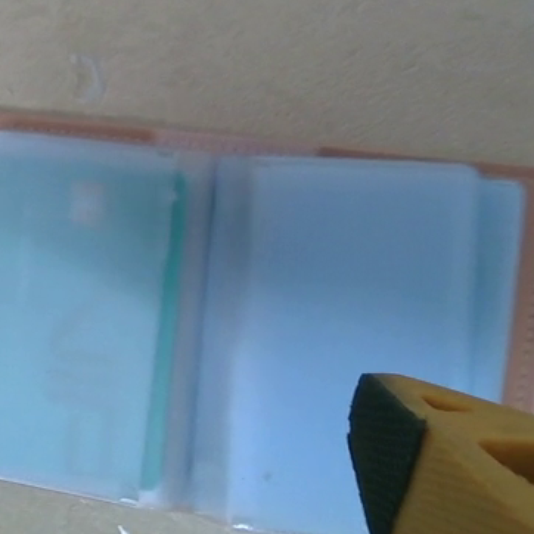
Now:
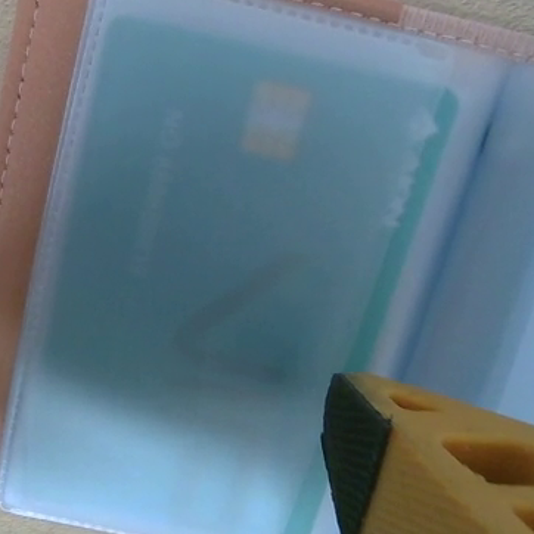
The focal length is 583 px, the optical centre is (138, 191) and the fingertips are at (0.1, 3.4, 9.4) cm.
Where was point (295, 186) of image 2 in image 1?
[104, 242]
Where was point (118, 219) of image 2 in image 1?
[6, 274]
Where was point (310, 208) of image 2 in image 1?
[114, 254]
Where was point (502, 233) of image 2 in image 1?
[233, 256]
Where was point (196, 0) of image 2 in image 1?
[35, 142]
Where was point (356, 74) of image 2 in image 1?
[124, 171]
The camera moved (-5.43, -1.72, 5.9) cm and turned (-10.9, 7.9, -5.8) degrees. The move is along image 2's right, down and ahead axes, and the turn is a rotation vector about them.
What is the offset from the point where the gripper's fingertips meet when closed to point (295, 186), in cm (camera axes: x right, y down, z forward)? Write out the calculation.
Same point in image 1: (104, 242)
Lens distortion: small
With the camera's turn undone = (104, 242) rotated by (10.9, -7.9, 5.8) degrees = (22, 123)
Disparity in x = 22 - 295 = -273 px
Pixels from centre = 22 - 138 = -116 px
Depth = (focal length * move right - pixels from centre * move ahead) / disparity = (583 * (-5.43) - (-116) * 5.9) / (-273) = (-3165.69 - (-684.4)) / (-273) = -2481.29 / (-273) = 9.1 cm
Right of the camera = (x - centre x) * depth / focal length = (295 - 138) * 9.1 / 583 = 2.5 cm
Down from the camera = (y - centre y) * depth / focal length = (186 - 191) * 9.1 / 583 = -0.1 cm
From the fingertips = (right, down, depth) - fingertips = (2.5, -0.1, 9.1) - (0.1, 3.4, 9.4) = (2.4, -3.5, -0.3) cm
Between the fingers? no
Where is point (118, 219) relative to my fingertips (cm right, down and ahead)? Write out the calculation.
Same point in image 1: (6, 274)
Lens distortion: small
With the camera's turn undone = (6, 274) rotated by (10.9, -7.9, 5.8) degrees = (-83, 145)
Disparity in x = -83 - 118 = -201 px
Pixels from centre = -83 - 138 = -221 px
Depth = (focal length * move right - pixels from centre * move ahead) / disparity = (583 * (-5.43) - (-221) * 5.9) / (-201) = (-3165.69 - (-1303.9)) / (-201) = -1861.79 / (-201) = 9.3 cm
Right of the camera = (x - centre x) * depth / focal length = (118 - 138) * 9.3 / 583 = -0.3 cm
Down from the camera = (y - centre y) * depth / focal length = (219 - 191) * 9.3 / 583 = 0.4 cm
From the fingertips = (right, down, depth) - fingertips = (-0.3, 0.4, 9.3) - (0.1, 3.4, 9.4) = (-0.4, -3.0, -0.1) cm
Between the fingers? no
